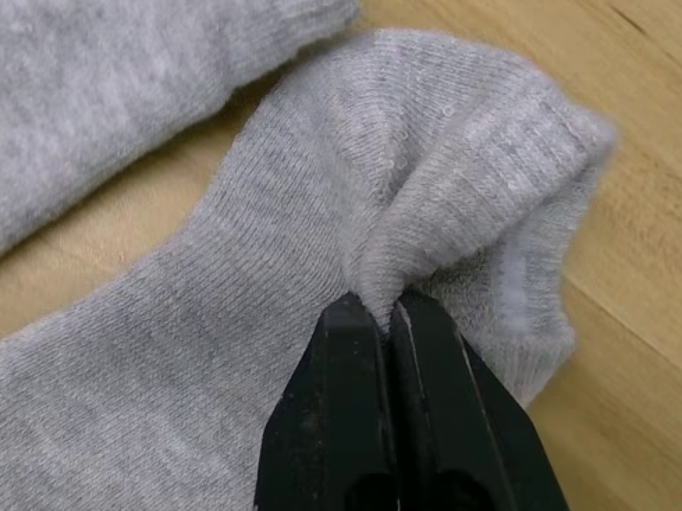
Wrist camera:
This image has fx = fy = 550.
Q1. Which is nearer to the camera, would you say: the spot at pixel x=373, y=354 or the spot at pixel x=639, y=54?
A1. the spot at pixel x=373, y=354

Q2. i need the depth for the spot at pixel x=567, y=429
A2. roughly 11.8 cm

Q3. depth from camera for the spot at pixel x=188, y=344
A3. roughly 10.1 cm

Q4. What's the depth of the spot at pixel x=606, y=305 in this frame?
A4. roughly 12.0 cm

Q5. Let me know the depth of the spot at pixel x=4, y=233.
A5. roughly 10.6 cm

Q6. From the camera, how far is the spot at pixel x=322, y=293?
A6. roughly 10.2 cm

